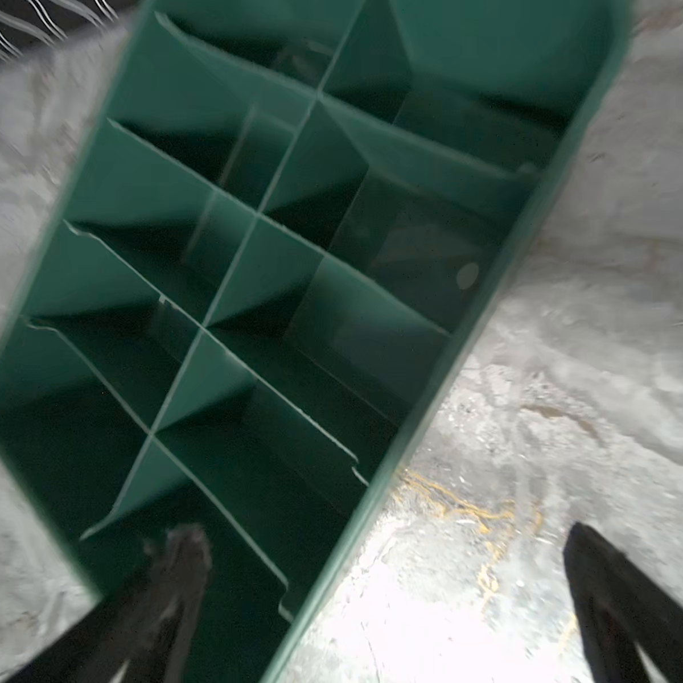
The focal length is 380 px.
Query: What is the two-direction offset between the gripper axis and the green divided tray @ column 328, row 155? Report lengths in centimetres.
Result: 2.8 centimetres to the left / 7.5 centimetres up
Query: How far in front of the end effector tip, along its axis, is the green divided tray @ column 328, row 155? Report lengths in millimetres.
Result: 153 millimetres
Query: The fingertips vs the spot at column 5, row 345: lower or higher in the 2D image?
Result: lower
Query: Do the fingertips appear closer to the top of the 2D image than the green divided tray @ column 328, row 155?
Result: no
